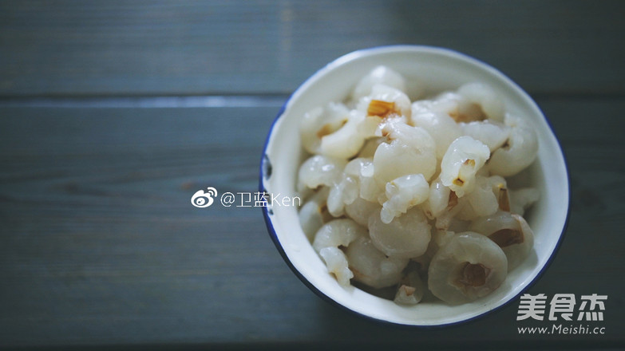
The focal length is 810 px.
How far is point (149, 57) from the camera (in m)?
0.465
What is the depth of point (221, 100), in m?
0.454
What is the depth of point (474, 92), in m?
0.375
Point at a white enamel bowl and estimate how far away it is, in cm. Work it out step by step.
Location: (435, 79)
Edge pixels: (265, 151), (567, 208)
Size in the image = sqrt((567 - 265)^2 + (208 - 151)^2) = 307 px
Actual size: about 13.8 cm
Distance from the camera = focal length * actual size / size in the image = 810 * 13.8 / 307 = 36.4 cm
